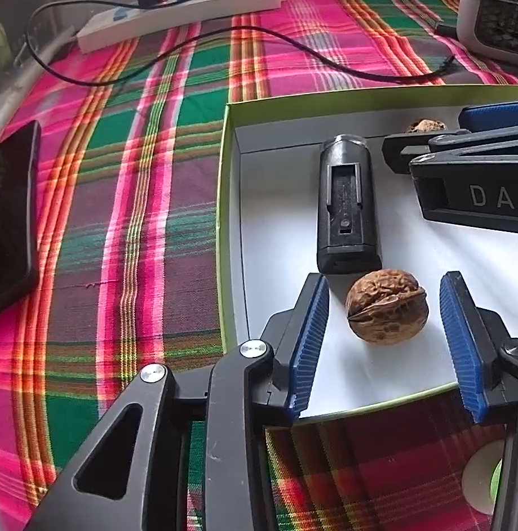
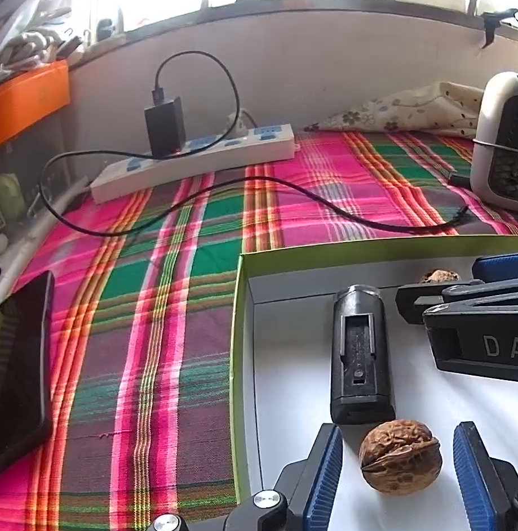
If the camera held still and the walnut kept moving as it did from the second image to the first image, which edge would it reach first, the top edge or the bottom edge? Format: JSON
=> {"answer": "the top edge"}
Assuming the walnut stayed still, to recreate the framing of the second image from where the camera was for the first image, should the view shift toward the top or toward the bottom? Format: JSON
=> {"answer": "toward the top"}
